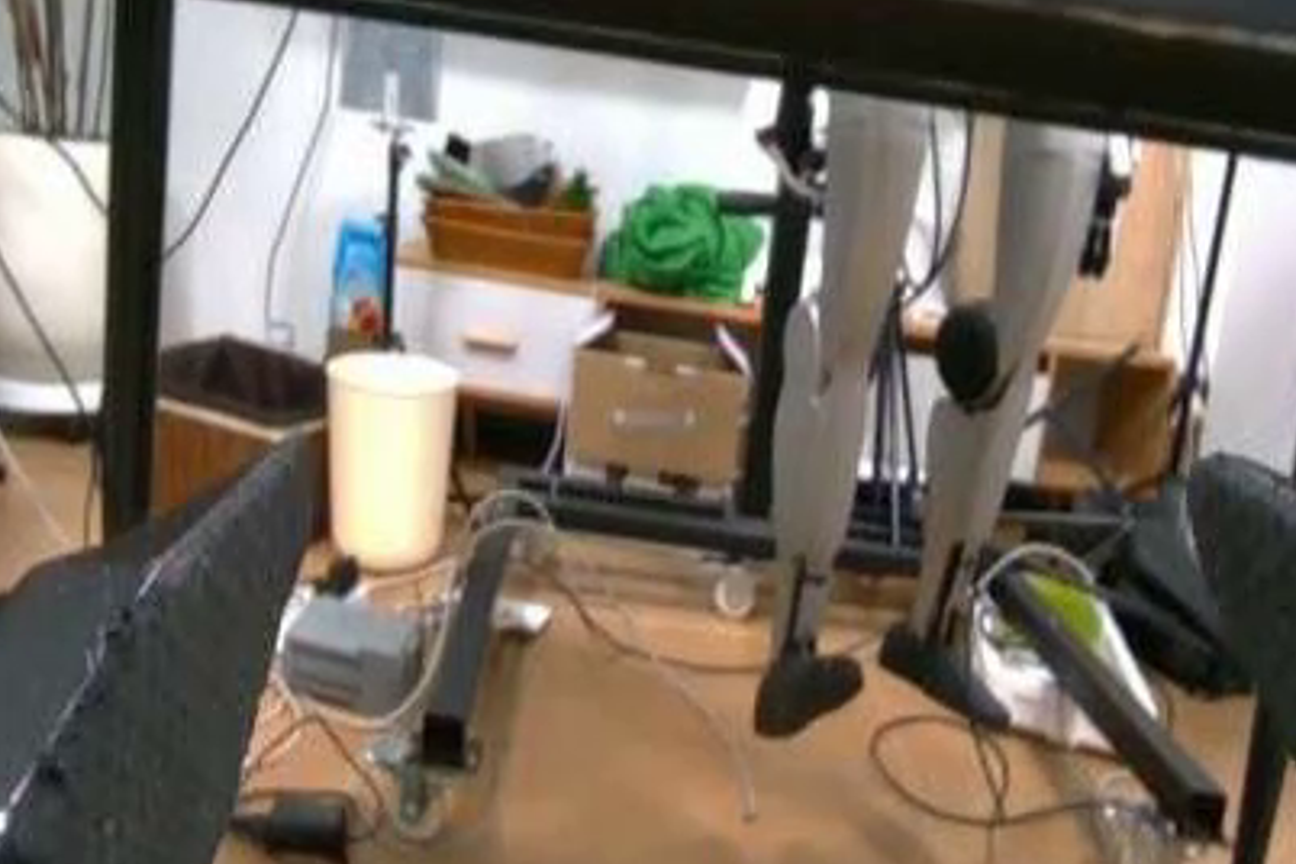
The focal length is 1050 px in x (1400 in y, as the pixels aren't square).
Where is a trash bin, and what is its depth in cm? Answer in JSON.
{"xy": [388, 401], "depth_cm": 191.7}
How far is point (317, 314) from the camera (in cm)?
272.4
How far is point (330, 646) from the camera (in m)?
1.571
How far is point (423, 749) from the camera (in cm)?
127.2
